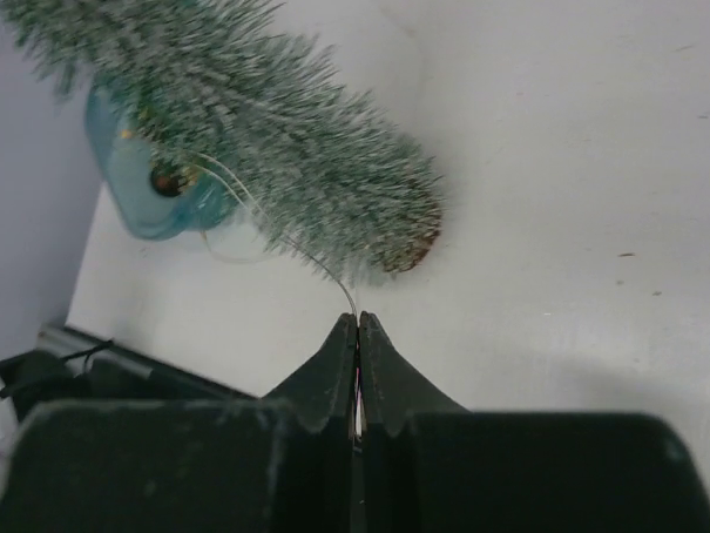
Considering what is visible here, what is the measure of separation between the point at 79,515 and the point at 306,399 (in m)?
0.050

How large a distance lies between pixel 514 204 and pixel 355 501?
338 millimetres

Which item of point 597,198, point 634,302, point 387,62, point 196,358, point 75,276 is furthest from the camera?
point 75,276

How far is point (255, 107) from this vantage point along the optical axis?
0.794 ft

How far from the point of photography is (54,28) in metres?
0.202

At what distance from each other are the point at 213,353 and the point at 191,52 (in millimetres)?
406

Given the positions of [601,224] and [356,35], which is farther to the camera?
[356,35]

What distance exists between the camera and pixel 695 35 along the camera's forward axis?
328 millimetres

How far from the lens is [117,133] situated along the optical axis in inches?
27.76

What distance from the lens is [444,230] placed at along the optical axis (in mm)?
413

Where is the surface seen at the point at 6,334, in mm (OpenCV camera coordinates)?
(-586, 113, 773)

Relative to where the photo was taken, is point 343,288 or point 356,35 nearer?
point 343,288

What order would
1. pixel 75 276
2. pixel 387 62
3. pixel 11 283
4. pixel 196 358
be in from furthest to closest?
1. pixel 75 276
2. pixel 11 283
3. pixel 196 358
4. pixel 387 62

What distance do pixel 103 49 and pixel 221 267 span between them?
0.386 meters

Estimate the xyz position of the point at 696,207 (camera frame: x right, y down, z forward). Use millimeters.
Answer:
(235, -41, 307)

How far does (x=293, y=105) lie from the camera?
0.254 metres

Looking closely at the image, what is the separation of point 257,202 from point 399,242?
0.124 m

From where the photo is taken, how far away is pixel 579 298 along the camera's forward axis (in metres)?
0.338

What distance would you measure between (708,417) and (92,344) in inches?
30.02

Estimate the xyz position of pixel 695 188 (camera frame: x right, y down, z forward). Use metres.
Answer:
(0.236, -0.054, 0.310)

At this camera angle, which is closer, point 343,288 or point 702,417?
point 702,417

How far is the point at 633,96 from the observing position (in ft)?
1.130

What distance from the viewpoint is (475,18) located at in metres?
0.437
